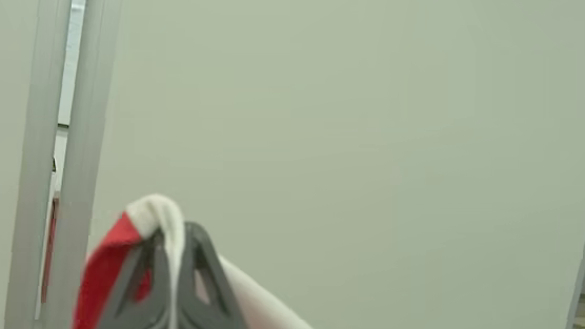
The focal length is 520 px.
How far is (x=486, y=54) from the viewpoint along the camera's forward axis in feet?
2.923

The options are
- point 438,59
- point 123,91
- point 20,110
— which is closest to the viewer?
point 20,110

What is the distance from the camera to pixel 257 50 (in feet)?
2.134

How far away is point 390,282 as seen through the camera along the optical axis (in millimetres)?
821

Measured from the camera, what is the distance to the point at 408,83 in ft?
2.632

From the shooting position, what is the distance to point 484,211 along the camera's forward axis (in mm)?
928

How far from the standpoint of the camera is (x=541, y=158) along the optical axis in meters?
1.000

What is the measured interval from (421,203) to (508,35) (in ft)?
0.984

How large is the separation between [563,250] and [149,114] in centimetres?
84.1

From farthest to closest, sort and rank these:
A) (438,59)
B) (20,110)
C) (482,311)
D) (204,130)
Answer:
(482,311), (438,59), (204,130), (20,110)

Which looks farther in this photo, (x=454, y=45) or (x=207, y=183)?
(x=454, y=45)

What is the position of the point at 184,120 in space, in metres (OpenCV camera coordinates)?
(-0.124, -0.053, 0.598)

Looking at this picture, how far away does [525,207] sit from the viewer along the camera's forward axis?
98.9 cm

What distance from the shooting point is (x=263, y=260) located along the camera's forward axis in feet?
2.227

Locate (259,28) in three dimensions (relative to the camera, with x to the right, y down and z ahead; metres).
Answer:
(-0.042, -0.165, 0.650)

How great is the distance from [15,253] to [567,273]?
997 mm

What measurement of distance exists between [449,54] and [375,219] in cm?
26.5

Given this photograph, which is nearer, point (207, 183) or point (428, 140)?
point (207, 183)

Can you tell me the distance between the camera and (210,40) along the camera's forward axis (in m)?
0.612

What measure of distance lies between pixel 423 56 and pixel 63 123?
1.719ft

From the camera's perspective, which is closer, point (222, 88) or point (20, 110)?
point (20, 110)

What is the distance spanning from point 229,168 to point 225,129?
48 millimetres

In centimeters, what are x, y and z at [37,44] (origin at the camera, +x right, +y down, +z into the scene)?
(-25.5, -12.6, 48.9)
